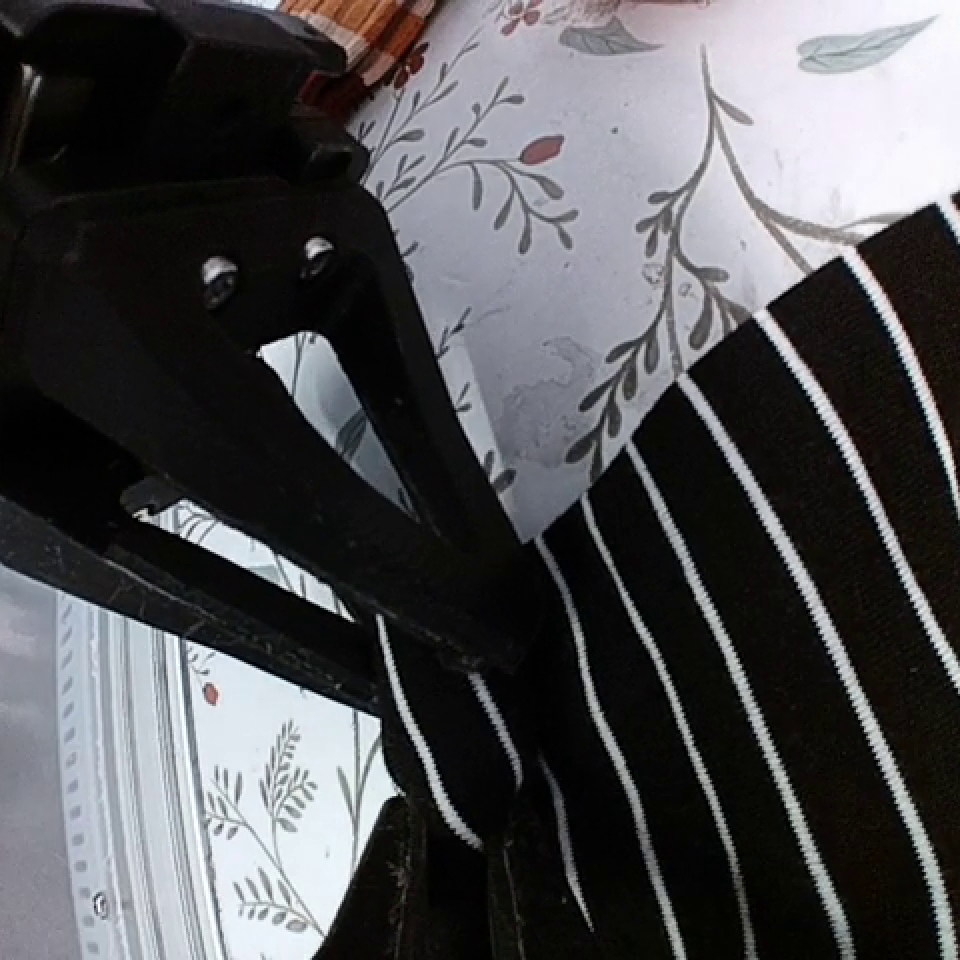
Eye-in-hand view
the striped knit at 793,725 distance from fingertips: 2.0 inches.
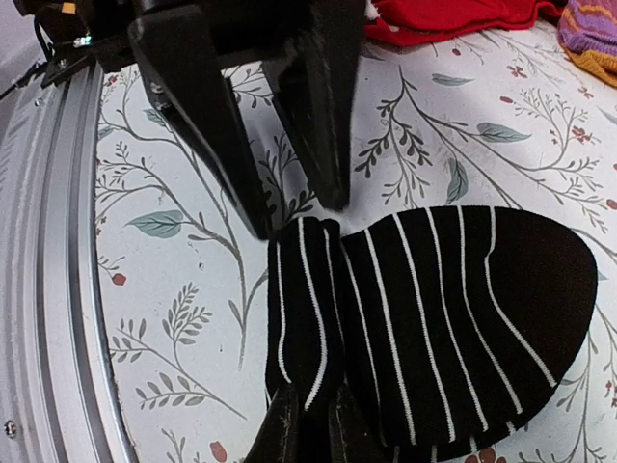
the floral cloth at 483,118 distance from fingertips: 6.0 inches.
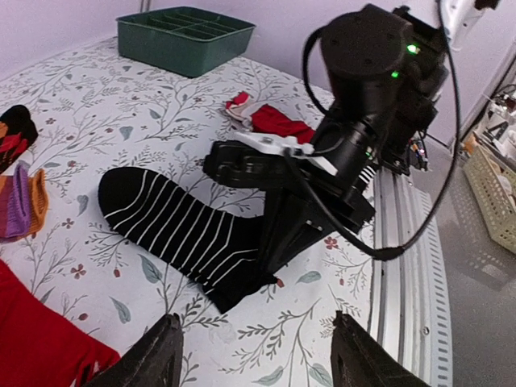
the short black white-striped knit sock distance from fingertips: 6.4 inches.
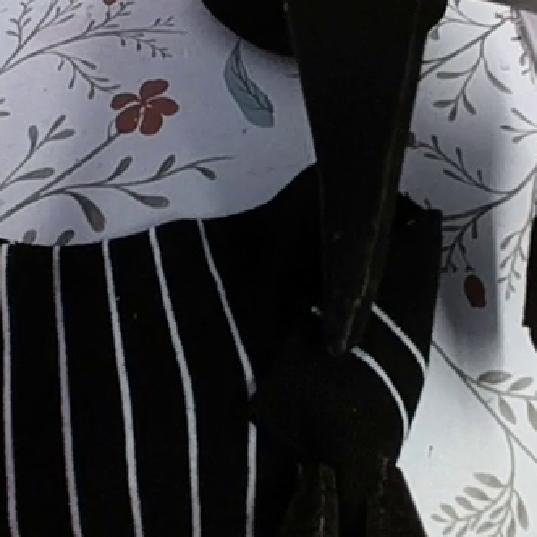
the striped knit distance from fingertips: 2.2 inches.
